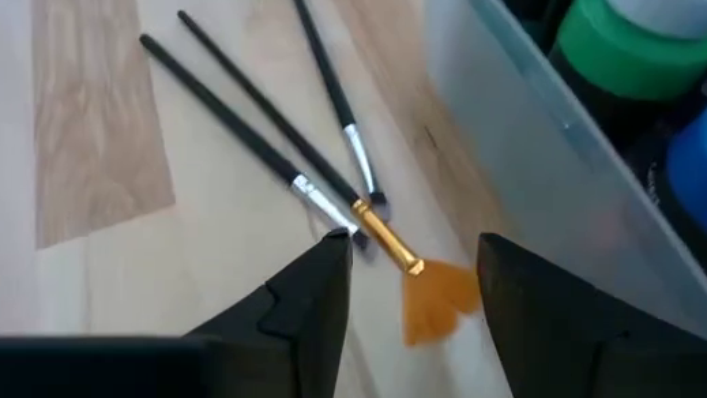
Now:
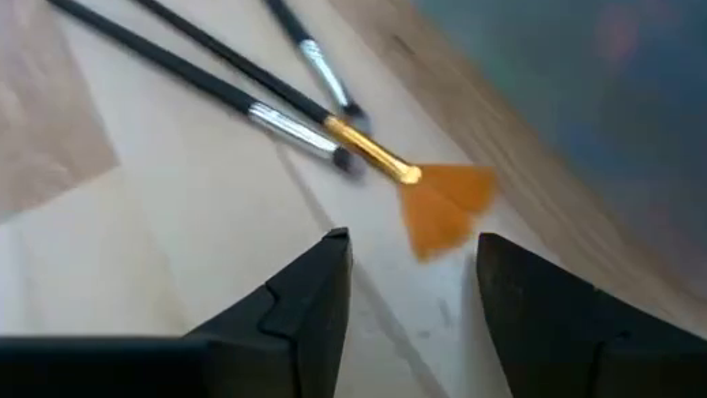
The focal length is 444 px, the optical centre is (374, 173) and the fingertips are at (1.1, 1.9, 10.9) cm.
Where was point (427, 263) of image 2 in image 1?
[414, 347]
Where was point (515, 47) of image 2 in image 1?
[524, 173]
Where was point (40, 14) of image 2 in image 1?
[134, 55]
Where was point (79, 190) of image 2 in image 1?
[140, 220]
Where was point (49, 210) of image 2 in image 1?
[113, 234]
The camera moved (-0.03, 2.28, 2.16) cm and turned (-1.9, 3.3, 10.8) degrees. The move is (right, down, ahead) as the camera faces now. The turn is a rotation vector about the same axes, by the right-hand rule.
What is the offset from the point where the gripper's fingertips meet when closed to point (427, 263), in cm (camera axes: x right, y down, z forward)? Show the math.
Match in image 1: (414, 347)
Lens distortion: small
With the camera's turn undone = (414, 347) rotated by (1.9, -3.3, -10.8) degrees = (418, 321)
Parallax in y = 321 − 263 = 58 px
Pixels from centre = 321 − 173 = 148 px
Depth = (focal length × move down − pixels from centre × move ahead) ÷ parallax = (444 × 2.28 − 148 × 2.16) ÷ 58 = (1012.32 − 319.68) ÷ 58 = 692.64 ÷ 58 = 11.9 cm
Right of the camera = (x − centre x) × depth ÷ focal length = (427 − 374) × 11.9 ÷ 444 = 1.4 cm
Down from the camera = (y − centre y) × depth ÷ focal length = (263 − 173) × 11.9 ÷ 444 = 2.4 cm
From the fingertips = (right, down, depth) − fingertips = (1.4, 2.4, 11.9) − (1.1, 1.9, 10.9) = (0.3, 0.5, 1.0) cm
Would the fingertips close on that exact spot? maybe
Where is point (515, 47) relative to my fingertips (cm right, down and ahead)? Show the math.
Match in image 1: (524, 173)
Lens distortion: small
With the camera's turn undone = (524, 173) rotated by (1.9, -3.3, -10.8) degrees = (492, 133)
Parallax in y = 133 − 47 = 86 px
Pixels from centre = 133 − 173 = -40 px
Depth = (focal length × move down − pixels from centre × move ahead) ÷ parallax = (444 × 2.28 − (-40) × 2.16) ÷ 86 = (1012.32 − (-86.4)) ÷ 86 = 1098.72 ÷ 86 = 12.8 cm
Right of the camera = (x − centre x) × depth ÷ focal length = (515 − 374) × 12.8 ÷ 444 = 4.1 cm
Down from the camera = (y − centre y) × depth ÷ focal length = (47 − 173) × 12.8 ÷ 444 = -3.6 cm
From the fingertips = (right, down, depth) − fingertips = (4.1, -3.6, 12.8) − (1.1, 1.9, 10.9) = (3.0, -5.5, 1.9) cm
Would the fingertips close on that exact spot? no
